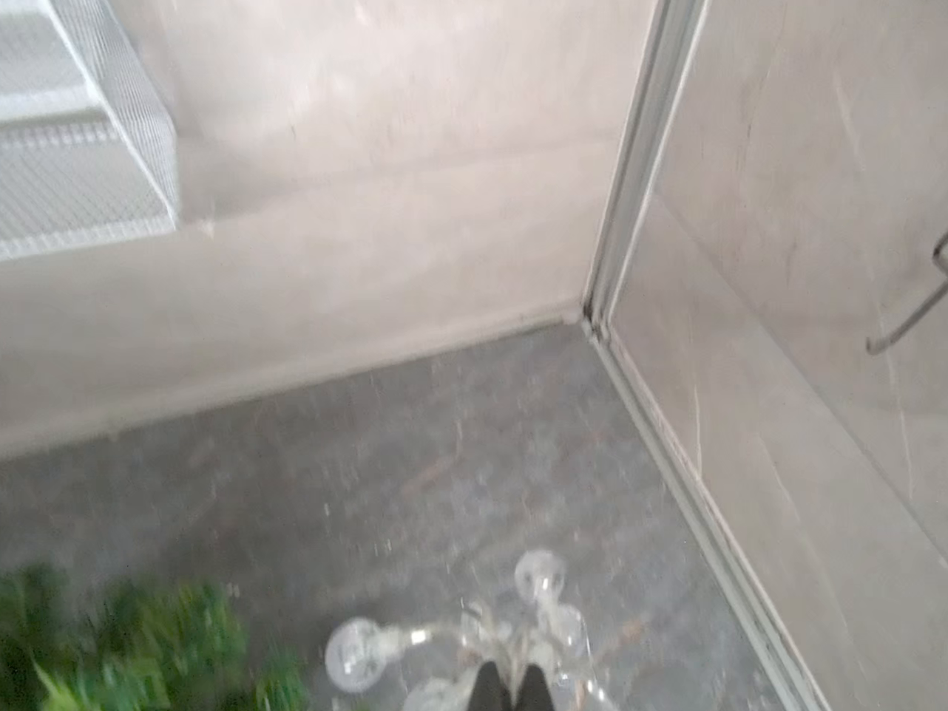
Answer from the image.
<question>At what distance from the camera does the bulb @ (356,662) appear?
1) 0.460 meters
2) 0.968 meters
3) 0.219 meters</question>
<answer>1</answer>
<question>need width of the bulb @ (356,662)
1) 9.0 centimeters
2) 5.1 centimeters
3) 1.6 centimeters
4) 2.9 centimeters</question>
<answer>2</answer>
